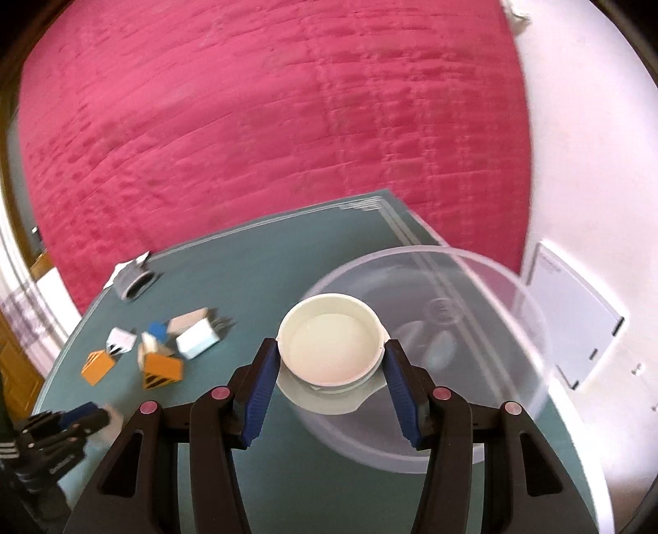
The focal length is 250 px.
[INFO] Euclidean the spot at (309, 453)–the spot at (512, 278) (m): 0.24
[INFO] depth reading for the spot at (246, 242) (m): 0.47
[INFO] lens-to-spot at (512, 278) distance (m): 0.20
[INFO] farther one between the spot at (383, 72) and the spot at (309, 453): spot at (383, 72)
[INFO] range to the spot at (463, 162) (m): 0.53
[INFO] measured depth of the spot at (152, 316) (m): 0.33
